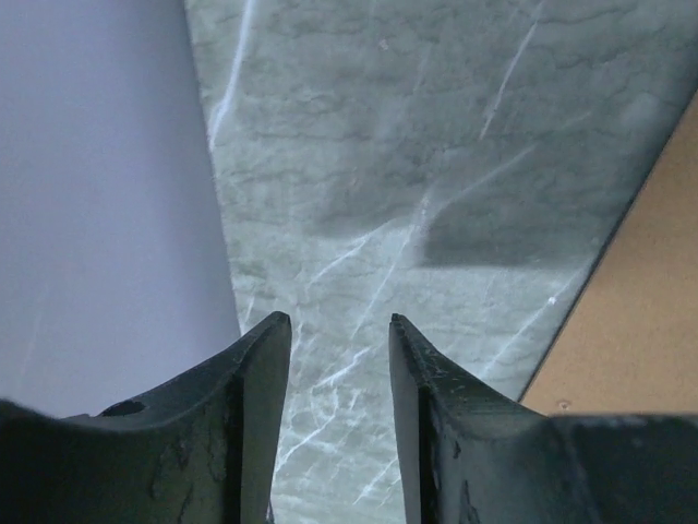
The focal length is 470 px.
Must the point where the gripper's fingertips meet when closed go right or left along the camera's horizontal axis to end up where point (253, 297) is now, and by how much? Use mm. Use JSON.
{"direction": "left", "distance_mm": 37}

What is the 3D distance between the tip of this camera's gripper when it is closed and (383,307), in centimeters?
3.6

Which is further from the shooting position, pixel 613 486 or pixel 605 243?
pixel 605 243

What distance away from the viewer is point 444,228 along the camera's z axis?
6.13 inches

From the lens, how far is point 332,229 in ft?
0.557

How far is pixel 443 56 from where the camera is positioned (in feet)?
0.420

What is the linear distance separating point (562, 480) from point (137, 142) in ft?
0.545

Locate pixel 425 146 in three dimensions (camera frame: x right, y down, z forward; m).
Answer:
(0.023, -0.035, 0.143)

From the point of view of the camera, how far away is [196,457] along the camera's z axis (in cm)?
6.5

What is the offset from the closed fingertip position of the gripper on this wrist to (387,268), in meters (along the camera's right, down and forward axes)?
(0.017, -0.016, 0.022)

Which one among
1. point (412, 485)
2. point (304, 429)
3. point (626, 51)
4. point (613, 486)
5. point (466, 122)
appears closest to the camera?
point (613, 486)

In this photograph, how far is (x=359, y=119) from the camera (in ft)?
0.475

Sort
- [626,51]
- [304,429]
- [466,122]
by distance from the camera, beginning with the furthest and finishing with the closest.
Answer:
[304,429] → [466,122] → [626,51]

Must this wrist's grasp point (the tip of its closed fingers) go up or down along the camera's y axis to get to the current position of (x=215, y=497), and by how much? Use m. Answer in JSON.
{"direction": "down", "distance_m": 0.018}

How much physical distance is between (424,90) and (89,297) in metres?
0.127

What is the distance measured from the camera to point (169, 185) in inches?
7.12

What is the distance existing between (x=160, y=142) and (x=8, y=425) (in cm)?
15.3

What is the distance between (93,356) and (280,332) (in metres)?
0.080

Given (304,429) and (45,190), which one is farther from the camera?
(304,429)

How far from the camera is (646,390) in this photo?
161 mm

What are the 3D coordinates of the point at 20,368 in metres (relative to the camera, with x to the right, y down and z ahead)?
(-0.097, 0.031, 0.139)

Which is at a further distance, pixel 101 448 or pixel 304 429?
pixel 304 429

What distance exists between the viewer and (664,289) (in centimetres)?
14.0

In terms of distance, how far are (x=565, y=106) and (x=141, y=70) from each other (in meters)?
0.130

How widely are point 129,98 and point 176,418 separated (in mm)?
123

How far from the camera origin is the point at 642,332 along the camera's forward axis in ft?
0.492

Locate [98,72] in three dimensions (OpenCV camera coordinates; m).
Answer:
(-0.075, -0.057, 0.142)
